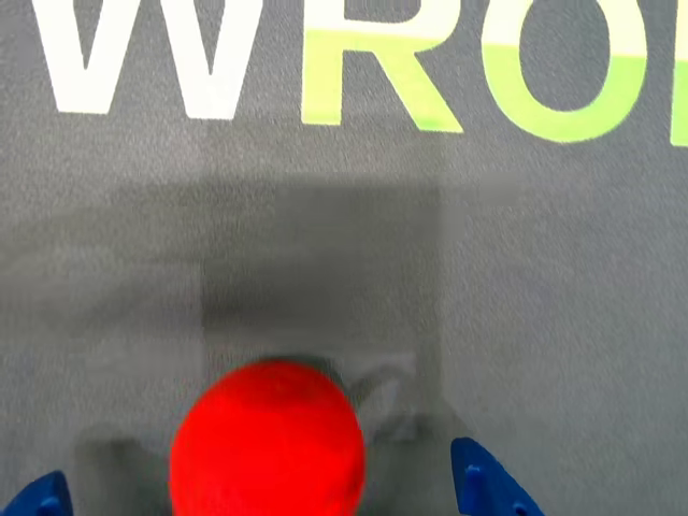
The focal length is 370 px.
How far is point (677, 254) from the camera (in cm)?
9.3
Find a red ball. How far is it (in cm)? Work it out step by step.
Pixel: (269, 445)
Edge pixels: (175, 438), (362, 438)
Size in the image = 362 − 175 = 187 px
Actual size ≈ 3.2 cm
Distance = focal length × actual size / size in the image = 370 × 3.2 / 187 = 6.3 cm
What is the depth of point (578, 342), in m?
0.091
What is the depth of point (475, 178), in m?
0.087
